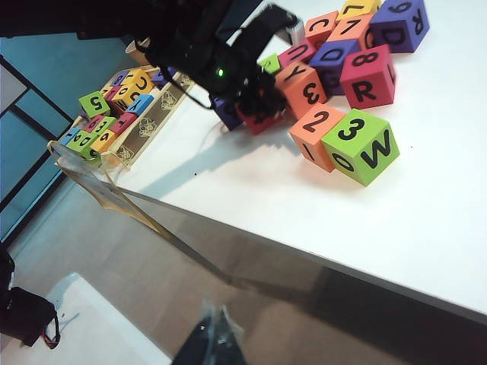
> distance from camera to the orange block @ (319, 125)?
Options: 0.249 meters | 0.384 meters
0.384 meters
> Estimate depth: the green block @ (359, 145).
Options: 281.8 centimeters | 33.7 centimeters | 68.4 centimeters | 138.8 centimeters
33.7 centimeters
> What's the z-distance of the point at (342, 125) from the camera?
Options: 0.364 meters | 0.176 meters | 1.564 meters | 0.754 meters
0.364 meters
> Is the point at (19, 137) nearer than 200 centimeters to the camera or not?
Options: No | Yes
No
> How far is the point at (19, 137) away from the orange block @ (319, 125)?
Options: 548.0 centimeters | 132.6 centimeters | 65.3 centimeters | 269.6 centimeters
269.6 centimeters
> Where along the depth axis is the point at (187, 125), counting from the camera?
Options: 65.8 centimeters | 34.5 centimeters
65.8 centimeters
